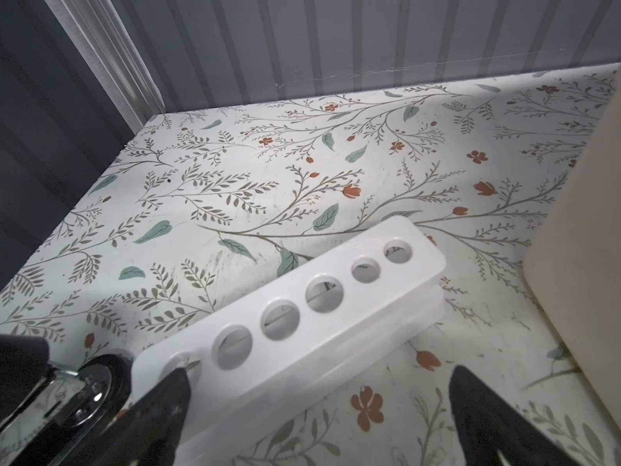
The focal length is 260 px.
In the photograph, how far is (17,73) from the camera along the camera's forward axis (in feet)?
0.891

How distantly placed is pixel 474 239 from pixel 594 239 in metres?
0.078

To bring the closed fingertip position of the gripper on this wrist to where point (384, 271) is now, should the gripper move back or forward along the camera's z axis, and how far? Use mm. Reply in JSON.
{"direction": "forward", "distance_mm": 23}

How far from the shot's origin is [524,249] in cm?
16.5

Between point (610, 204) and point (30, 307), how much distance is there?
0.341 meters

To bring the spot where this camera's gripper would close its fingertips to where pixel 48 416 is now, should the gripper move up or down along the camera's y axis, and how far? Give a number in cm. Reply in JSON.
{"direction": "down", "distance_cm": 3.4}

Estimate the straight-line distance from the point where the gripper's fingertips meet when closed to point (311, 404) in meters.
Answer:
0.044

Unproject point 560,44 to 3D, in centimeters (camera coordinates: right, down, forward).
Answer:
(31.7, -22.3, 31.8)

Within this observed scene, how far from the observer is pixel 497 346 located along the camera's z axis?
13.3 centimetres

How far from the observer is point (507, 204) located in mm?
190

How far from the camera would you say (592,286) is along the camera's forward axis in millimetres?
102

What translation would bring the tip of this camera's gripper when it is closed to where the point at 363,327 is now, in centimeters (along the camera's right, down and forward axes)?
(2.0, -1.4, 1.6)

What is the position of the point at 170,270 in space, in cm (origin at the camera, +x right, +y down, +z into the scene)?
(-10.6, 2.6, 20.2)

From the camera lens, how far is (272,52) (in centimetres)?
35.7

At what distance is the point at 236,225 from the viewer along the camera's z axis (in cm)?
22.1

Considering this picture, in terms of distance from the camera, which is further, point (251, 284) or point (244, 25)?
point (244, 25)

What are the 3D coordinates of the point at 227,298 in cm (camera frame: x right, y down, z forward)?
(-5.6, 4.1, 18.0)

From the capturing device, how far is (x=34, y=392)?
117mm

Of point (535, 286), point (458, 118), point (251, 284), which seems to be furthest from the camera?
point (458, 118)

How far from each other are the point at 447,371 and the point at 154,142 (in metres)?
0.373

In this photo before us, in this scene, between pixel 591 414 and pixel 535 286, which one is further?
pixel 535 286

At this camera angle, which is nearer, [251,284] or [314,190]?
[251,284]

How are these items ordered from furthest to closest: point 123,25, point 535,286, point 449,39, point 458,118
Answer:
1. point 123,25
2. point 449,39
3. point 458,118
4. point 535,286

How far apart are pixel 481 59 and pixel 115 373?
1.594ft

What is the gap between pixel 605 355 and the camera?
0.102m

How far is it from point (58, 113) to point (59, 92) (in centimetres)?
2.4

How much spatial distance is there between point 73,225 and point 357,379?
28.6 centimetres
